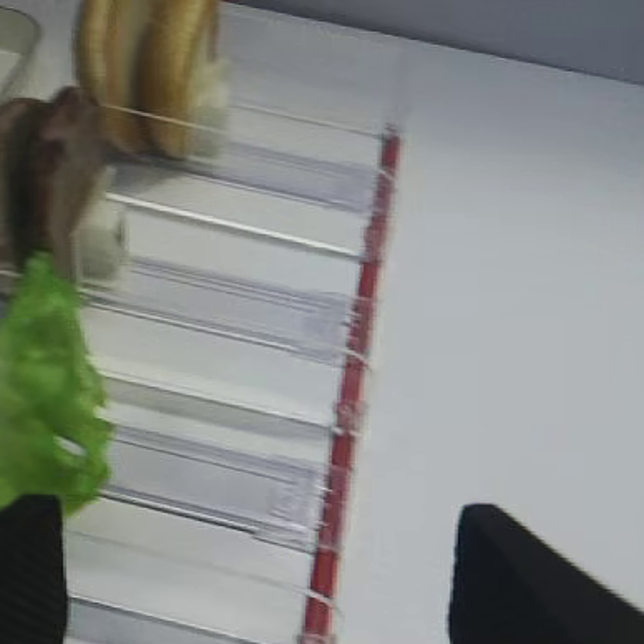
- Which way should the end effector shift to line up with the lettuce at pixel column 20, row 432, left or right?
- Left, as far as I can tell.
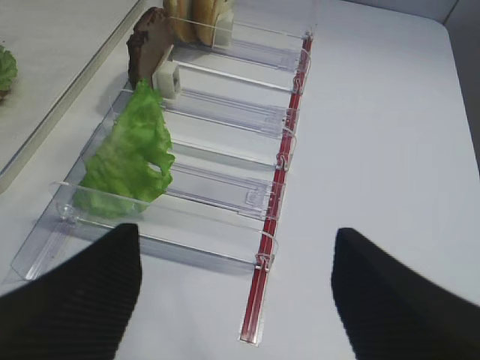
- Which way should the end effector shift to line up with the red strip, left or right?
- Right, as far as I can tell.
